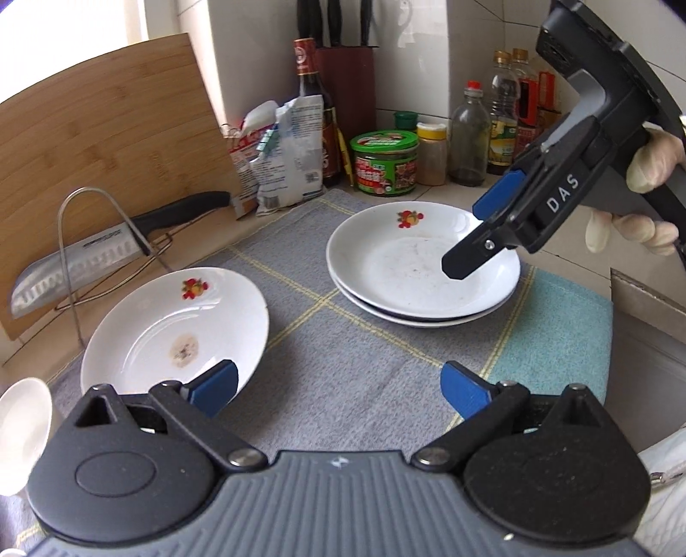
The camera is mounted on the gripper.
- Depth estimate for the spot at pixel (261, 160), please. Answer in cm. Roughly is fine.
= 41
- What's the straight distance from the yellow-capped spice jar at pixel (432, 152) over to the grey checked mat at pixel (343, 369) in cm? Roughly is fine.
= 37
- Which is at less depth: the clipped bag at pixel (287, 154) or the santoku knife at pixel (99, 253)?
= santoku knife
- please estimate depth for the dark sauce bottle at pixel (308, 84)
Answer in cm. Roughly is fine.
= 40
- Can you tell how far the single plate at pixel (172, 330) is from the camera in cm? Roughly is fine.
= 27
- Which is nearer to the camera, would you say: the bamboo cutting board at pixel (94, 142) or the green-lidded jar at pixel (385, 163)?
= bamboo cutting board
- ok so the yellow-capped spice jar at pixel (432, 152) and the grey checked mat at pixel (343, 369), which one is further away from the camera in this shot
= yellow-capped spice jar
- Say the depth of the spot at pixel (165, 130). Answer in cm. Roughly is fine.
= 31
